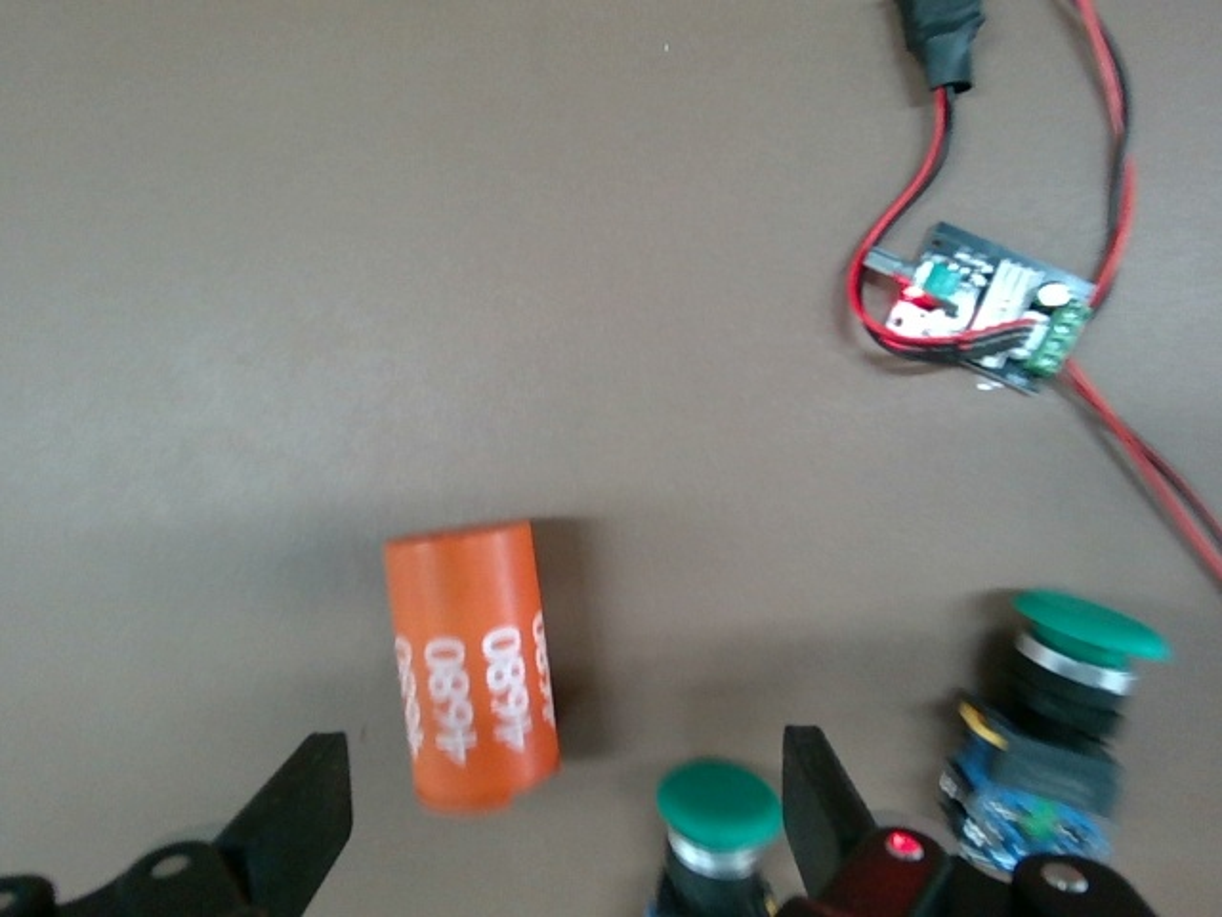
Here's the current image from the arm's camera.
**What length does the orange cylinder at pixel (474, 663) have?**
around 3.2 in

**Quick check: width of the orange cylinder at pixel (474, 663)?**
My estimate is 1.7 in.

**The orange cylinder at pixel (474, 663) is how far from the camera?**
I'd estimate 8.3 in.

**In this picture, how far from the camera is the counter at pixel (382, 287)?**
Somewhere near 9.8 in.

